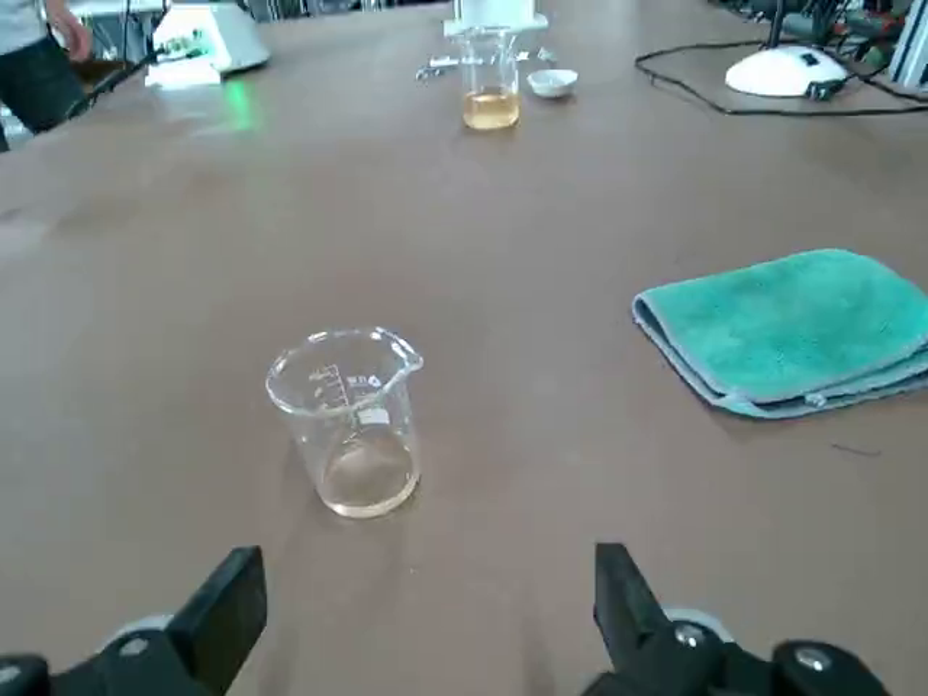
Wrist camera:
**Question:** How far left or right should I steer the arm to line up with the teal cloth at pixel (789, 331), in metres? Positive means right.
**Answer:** 0.192

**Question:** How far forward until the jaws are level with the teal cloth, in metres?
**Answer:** 0.170

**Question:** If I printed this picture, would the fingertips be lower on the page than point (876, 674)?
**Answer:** no

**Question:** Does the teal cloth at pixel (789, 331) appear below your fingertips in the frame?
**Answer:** no

